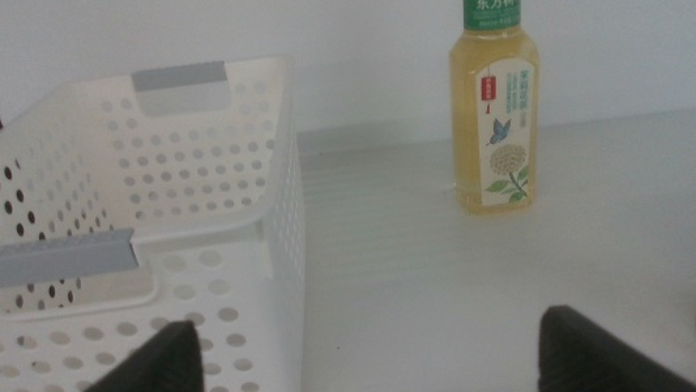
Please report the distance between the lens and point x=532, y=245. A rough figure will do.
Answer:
46 centimeters
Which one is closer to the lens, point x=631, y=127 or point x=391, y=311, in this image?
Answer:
point x=391, y=311
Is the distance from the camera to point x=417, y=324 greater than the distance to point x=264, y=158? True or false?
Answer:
false
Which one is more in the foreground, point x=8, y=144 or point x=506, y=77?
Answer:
point x=8, y=144
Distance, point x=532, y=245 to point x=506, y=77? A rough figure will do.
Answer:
13 centimeters
